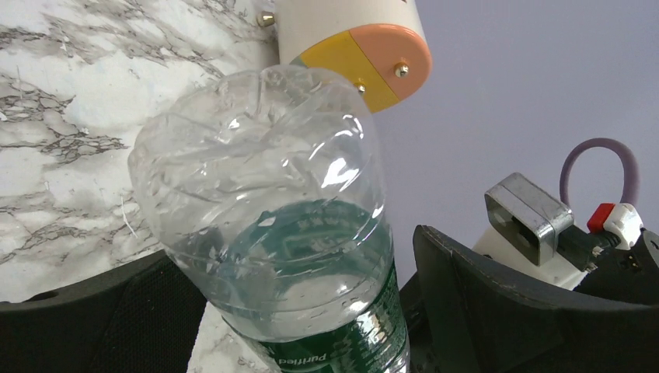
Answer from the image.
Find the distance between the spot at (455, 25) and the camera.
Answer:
Roughly 73.5 centimetres from the viewpoint.
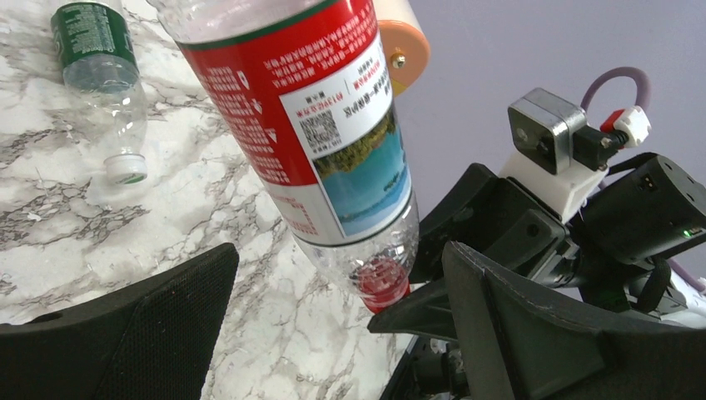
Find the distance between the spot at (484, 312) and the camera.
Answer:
Roughly 10.5 centimetres from the viewpoint.
